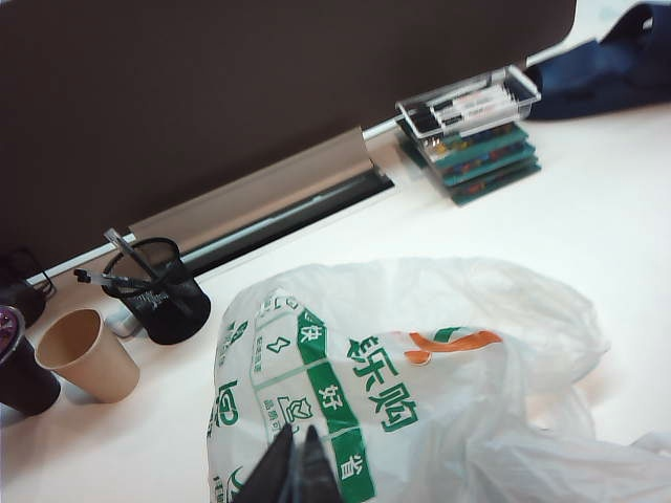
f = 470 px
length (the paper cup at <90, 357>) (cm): 11.1
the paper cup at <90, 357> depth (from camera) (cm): 47.8
